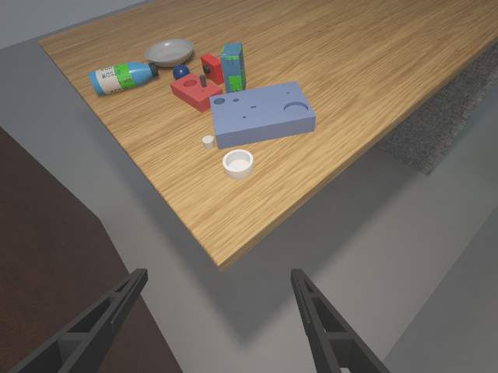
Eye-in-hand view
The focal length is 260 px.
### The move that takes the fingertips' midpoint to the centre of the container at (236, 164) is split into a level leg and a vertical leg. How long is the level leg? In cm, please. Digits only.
24.5

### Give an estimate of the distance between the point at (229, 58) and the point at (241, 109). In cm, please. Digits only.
10.8

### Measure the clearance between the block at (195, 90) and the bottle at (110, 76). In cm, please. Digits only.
7.1

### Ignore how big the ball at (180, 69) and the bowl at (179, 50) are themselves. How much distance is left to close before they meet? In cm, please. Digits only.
3.6

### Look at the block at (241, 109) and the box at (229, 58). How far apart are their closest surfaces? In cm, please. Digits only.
2.7

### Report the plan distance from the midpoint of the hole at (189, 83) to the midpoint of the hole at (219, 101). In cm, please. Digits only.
11.5

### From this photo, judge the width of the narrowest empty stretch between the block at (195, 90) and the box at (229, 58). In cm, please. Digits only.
0.8

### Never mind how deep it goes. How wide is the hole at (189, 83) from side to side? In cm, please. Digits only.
3.0

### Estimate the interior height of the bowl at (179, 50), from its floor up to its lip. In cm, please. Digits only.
2.6

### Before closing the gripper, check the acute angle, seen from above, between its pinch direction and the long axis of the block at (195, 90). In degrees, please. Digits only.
47

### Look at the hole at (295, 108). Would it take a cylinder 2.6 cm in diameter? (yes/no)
Yes

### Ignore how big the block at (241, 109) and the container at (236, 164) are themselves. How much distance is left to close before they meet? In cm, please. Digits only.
3.2

